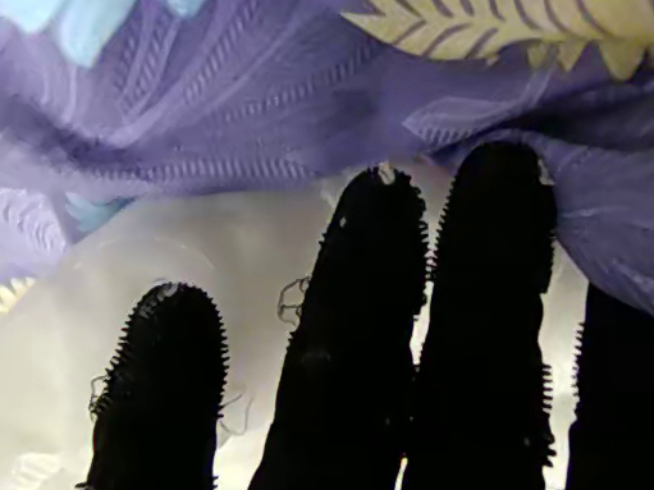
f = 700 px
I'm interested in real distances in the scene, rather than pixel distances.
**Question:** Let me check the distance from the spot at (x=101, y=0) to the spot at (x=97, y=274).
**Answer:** Approximately 2.9 inches.

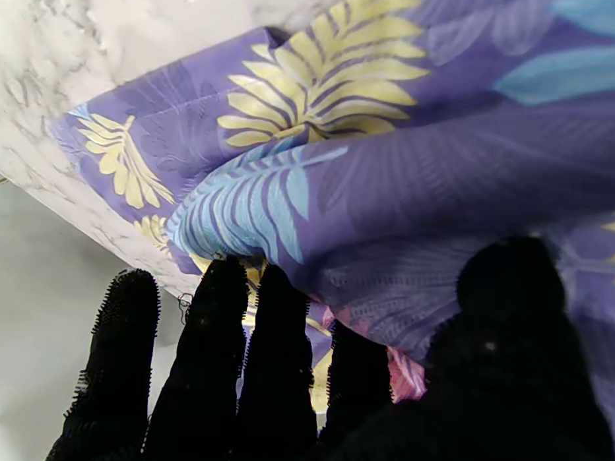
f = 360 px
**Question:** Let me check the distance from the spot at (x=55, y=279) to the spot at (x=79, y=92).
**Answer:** Approximately 18.0 inches.

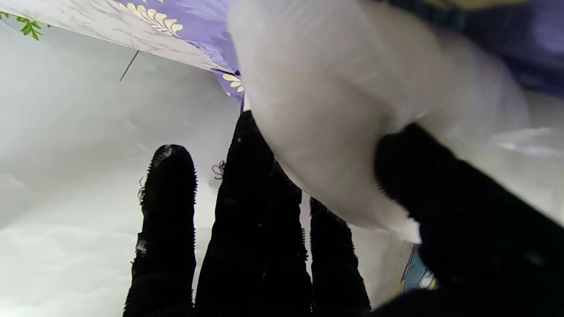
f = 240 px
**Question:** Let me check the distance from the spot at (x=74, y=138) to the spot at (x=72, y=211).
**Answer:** Approximately 6.2 inches.

